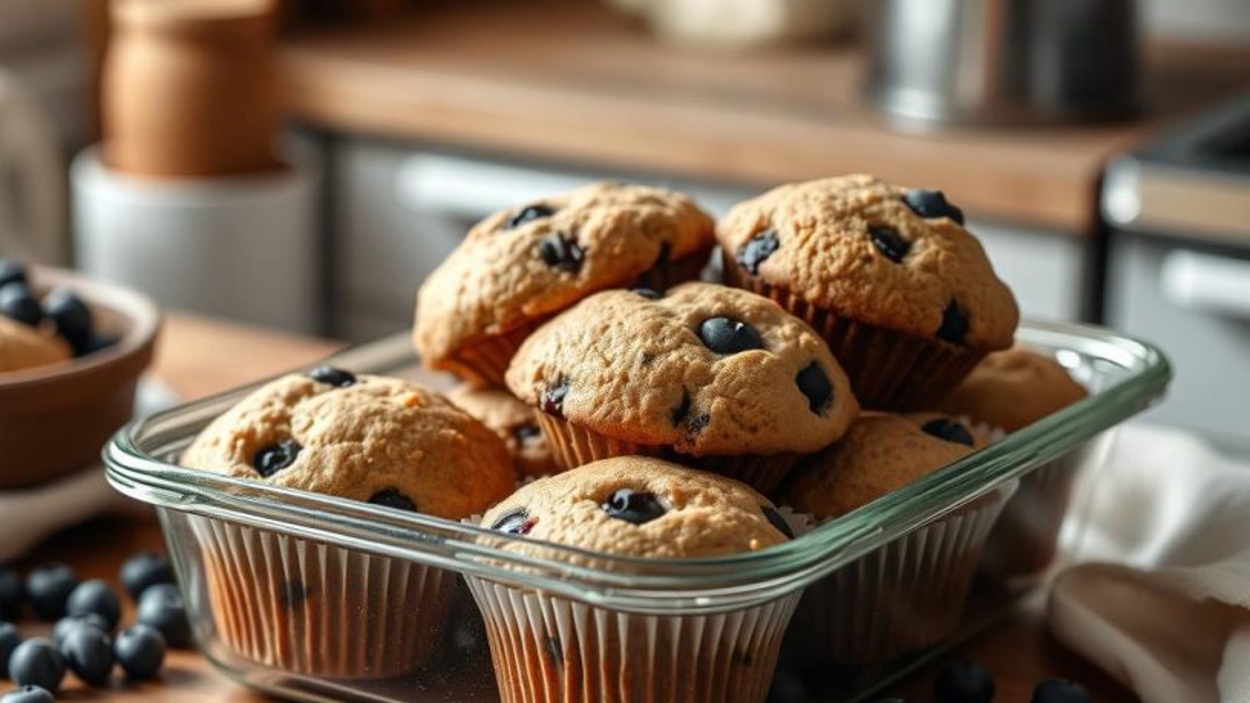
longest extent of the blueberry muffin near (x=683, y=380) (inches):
3.2
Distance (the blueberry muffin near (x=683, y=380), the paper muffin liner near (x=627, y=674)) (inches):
2.9
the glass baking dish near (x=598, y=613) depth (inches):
26.4
